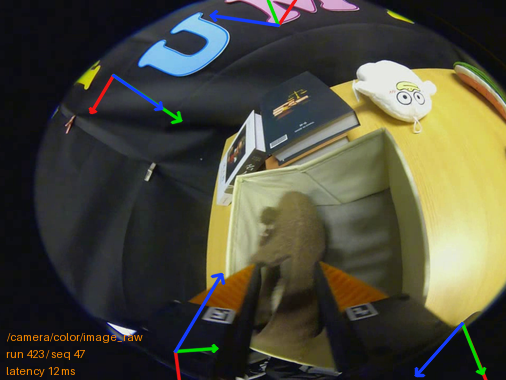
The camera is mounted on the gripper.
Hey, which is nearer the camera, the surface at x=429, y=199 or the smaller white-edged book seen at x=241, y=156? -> the surface at x=429, y=199
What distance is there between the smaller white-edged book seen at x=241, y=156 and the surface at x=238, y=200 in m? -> about 0.208 metres
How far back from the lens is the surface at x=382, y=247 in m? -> about 0.197 metres
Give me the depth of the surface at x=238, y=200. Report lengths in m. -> about 0.221 metres
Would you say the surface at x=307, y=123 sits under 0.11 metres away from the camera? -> no
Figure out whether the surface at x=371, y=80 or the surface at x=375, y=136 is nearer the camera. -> the surface at x=375, y=136
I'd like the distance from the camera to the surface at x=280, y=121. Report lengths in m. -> about 0.309 metres
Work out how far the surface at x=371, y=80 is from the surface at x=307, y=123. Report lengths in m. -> about 0.194 metres
